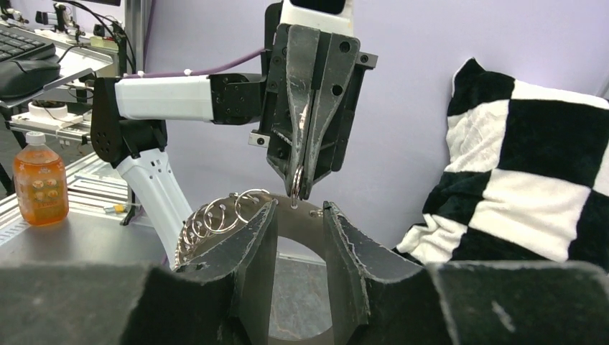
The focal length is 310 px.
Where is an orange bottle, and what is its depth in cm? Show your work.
Location: (39, 169)
Opposite edges: (34, 131), (46, 224)
Size in pixels = sqrt((46 - 34)^2 + (224 - 131)^2) = 94 px
Actual size ≈ 20.3 cm
Depth = focal length * actual size / size in pixels = 310 * 20.3 / 94 = 66.9 cm
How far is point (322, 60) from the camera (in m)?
0.219
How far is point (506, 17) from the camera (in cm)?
63.3
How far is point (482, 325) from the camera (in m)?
0.030
